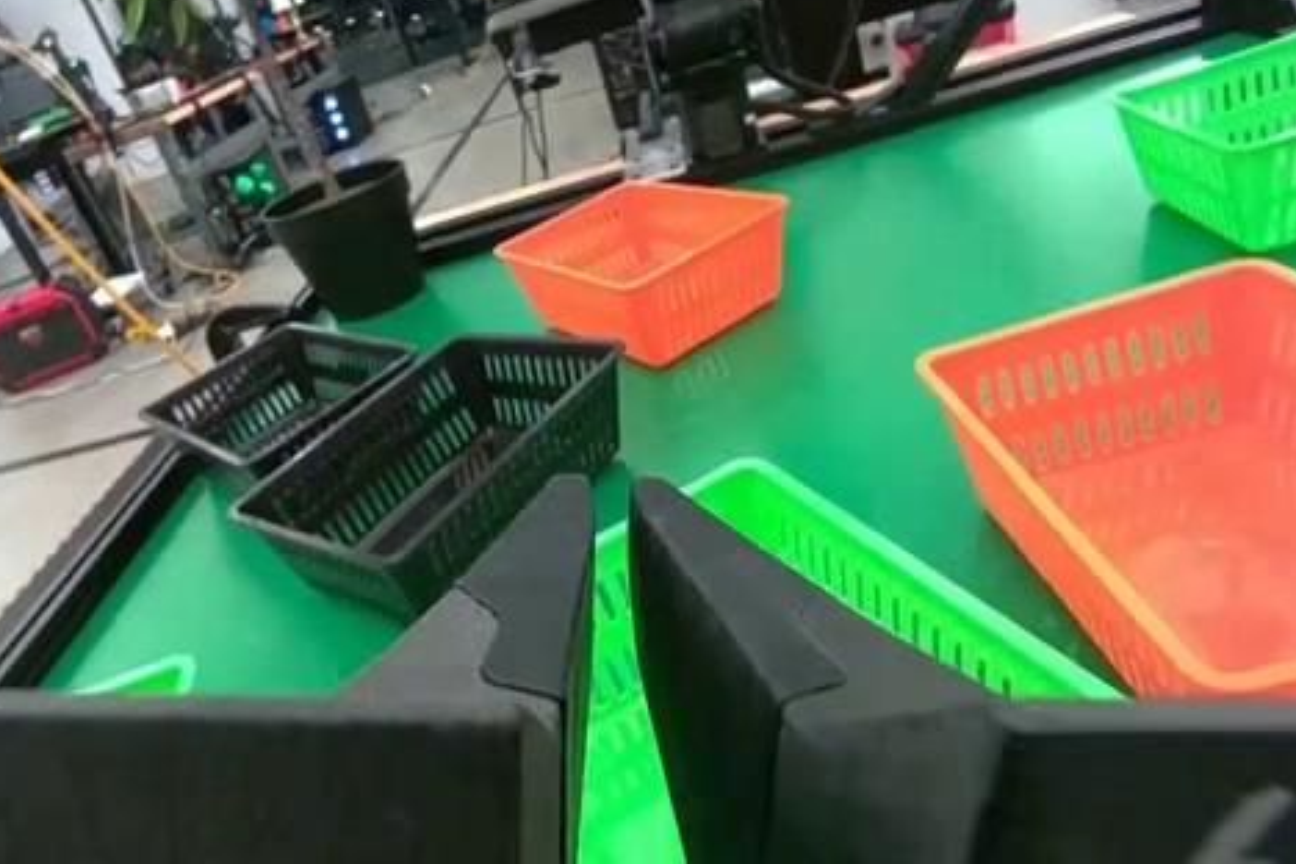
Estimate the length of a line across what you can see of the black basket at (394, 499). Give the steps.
Actual size ~ 16.8 cm
Edge pixels: (305, 575), (600, 340)
Size in pixels = sqrt((600 - 305)**2 + (575 - 340)**2) = 377 px
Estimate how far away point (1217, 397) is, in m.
0.311
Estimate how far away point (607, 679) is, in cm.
29.6
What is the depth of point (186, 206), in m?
4.770
